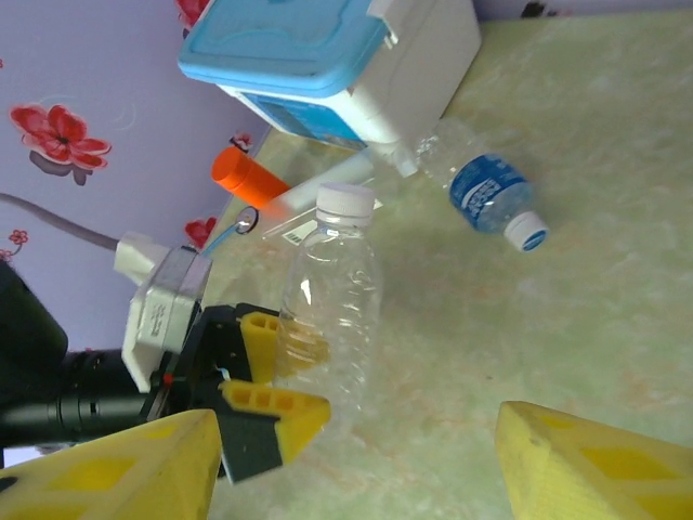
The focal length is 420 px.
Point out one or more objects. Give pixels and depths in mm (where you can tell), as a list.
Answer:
- clear plastic bottle (330, 293)
- blue label (493, 195): 366 mm

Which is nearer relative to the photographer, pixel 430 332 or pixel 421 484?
pixel 421 484

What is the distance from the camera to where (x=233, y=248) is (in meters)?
0.633

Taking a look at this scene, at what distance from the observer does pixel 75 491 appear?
62mm

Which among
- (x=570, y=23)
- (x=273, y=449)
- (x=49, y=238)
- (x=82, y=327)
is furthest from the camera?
(x=82, y=327)

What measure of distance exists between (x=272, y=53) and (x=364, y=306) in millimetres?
305

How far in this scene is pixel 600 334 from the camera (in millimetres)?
339

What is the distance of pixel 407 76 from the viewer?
1.394 feet

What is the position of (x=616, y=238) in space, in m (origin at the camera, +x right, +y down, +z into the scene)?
(0.229, -0.019, 0.358)

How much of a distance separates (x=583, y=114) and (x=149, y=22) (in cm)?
57.4

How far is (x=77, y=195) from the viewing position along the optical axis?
588 millimetres

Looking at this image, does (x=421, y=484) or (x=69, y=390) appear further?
(x=421, y=484)

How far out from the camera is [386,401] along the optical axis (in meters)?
0.416

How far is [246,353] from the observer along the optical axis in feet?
0.909

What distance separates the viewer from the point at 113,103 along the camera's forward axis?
1.920ft

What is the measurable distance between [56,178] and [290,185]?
0.314m

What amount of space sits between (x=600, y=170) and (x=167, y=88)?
590mm

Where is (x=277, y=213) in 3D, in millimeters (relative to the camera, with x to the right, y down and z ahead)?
(-89, -58, 524)
